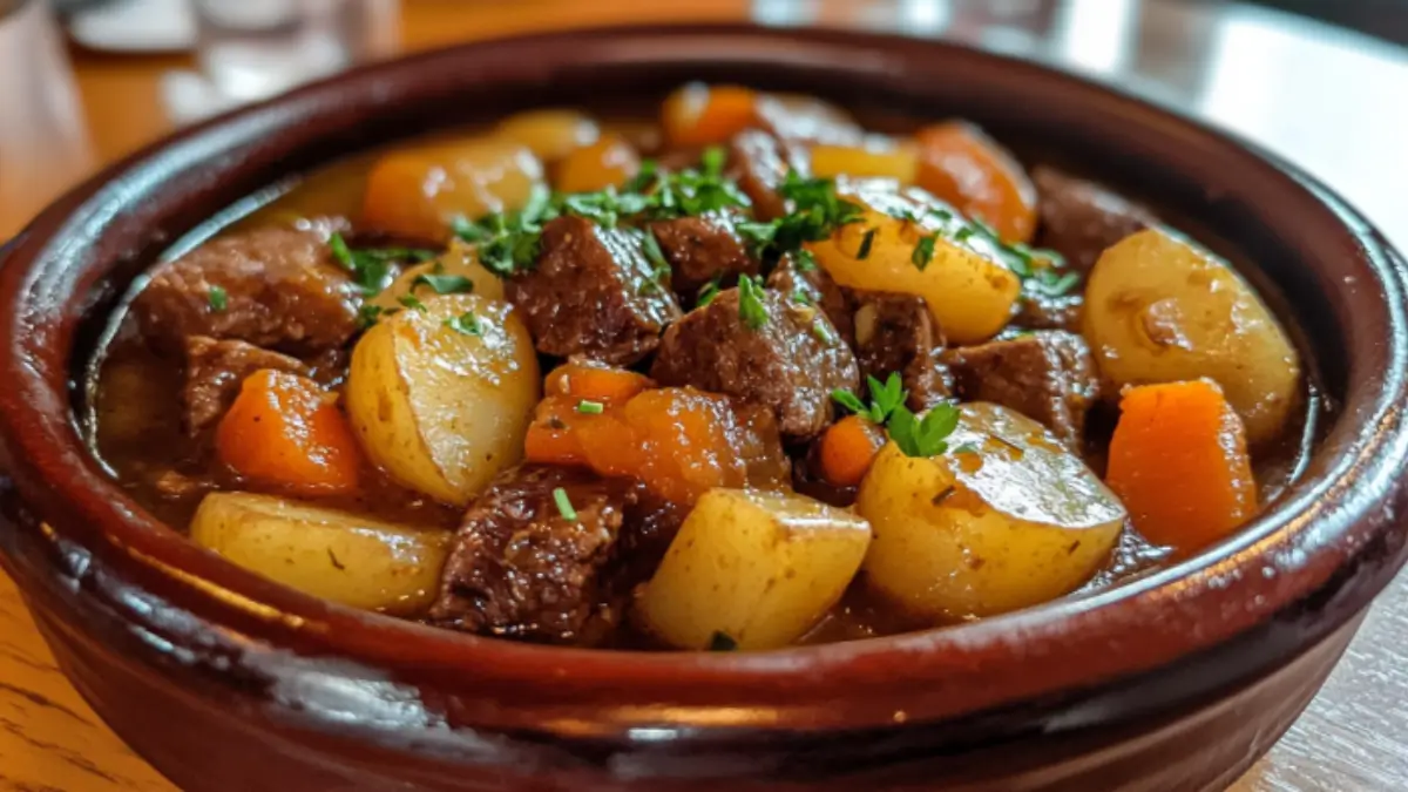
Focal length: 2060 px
How far does the diced carrot @ 1182,464 lie from the point of view of this shot? No need to be exact. Use a full sentence. The distance from the camera to the diced carrot @ 1182,464 comes out to 30 cm.
Depth reading at the potato chunk @ 986,520? No need to be exact. Use a full sentence. From the lens, the potato chunk @ 986,520 is about 28 cm away.
The chunk of beef @ 550,555 — depth? No need to be exact. Use a full sentence. The depth of the chunk of beef @ 550,555 is 28 cm.
How much distance lies between the diced carrot @ 1182,464 and the potato chunk @ 986,520, point to point? No need to be exact. Use a full sentence. The segment joining the diced carrot @ 1182,464 and the potato chunk @ 986,520 has a length of 4 cm.
What depth does the camera see the spot at 325,563 at? No need to be exact. Use a full sentence. The estimated depth of the spot at 325,563 from the camera is 29 cm.
